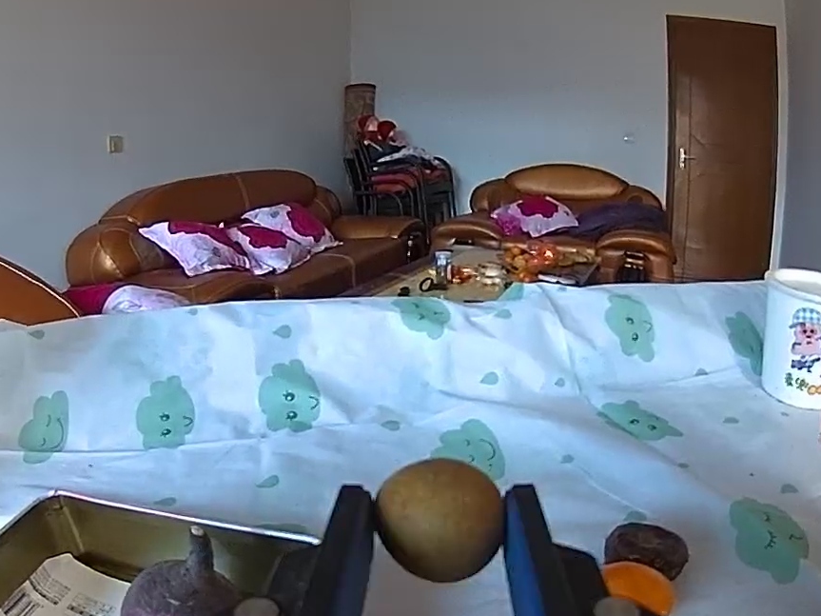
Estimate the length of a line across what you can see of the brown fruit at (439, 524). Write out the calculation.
Physical span ≈ 2.5 cm
Endpoints: (439, 458), (439, 583)
Span in the image = 583 - 458 = 125 px
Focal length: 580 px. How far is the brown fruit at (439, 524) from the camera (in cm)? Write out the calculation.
Distance from the camera = focal length * physical span / span in the image = 580 * 2.5 / 125 = 11.6 cm
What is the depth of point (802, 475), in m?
0.307
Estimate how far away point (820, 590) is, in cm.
21.0
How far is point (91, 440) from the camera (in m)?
0.355
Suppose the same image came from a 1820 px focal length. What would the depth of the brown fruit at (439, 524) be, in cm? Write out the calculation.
Distance from the camera = focal length * physical span / span in the image = 1820 * 2.5 / 125 = 36.4 cm
